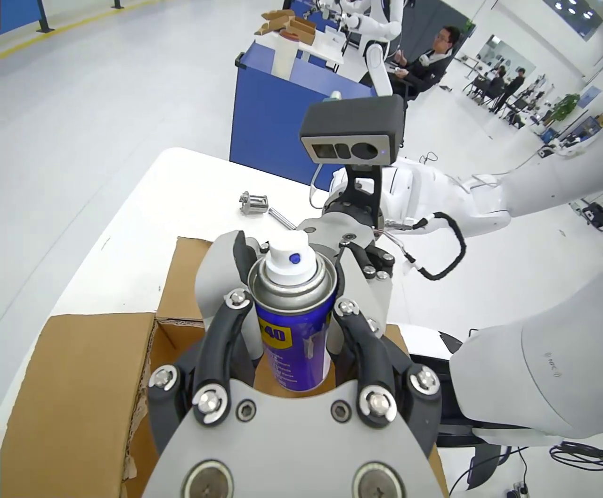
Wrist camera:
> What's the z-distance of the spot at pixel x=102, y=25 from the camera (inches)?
approx. 89.2 in
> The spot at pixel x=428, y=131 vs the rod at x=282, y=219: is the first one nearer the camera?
no
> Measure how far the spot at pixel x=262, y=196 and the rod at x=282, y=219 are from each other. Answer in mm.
approx. 79 mm
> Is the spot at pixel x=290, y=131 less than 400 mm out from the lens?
no
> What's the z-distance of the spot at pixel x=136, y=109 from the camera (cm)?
approx. 167.6 cm
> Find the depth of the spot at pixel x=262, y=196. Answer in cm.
approx. 57.8 cm
